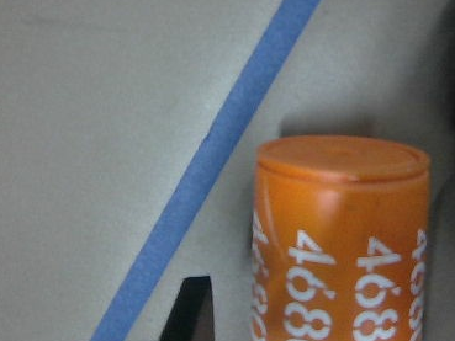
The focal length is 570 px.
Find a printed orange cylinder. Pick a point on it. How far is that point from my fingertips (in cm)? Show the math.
Where the fingertips would meet: at (336, 300), depth ≈ 16.0 cm
Printed orange cylinder: at (342, 201), depth ≈ 13.2 cm
Forward = object depth - fingertip depth = 13.2 - 16.0 = -2.8 cm
Right of the fingertips ≈ -0.1 cm
Down from the fingertips ≈ -3.3 cm
Total distance = √(forward² + right² + down²) = √((-2.8)² + (-0.1)² + (-3.3)²) = 4.3 cm
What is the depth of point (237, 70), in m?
0.18
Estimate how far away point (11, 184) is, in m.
0.19
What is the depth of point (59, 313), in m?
0.19
